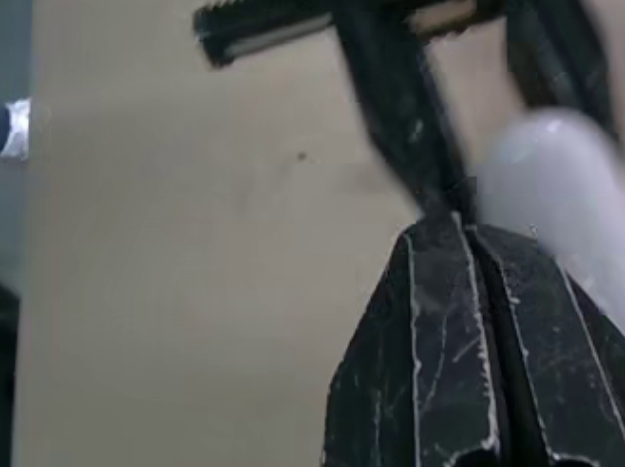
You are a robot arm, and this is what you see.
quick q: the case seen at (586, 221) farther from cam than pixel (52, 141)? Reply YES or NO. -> NO.
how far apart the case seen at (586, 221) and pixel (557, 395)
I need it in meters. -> 0.048 m.
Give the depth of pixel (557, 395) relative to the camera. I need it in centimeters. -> 6.2 cm.
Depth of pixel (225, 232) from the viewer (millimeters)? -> 217 mm.
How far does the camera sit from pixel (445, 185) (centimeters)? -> 12.4 cm.
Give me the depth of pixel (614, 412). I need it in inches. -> 2.4 in.
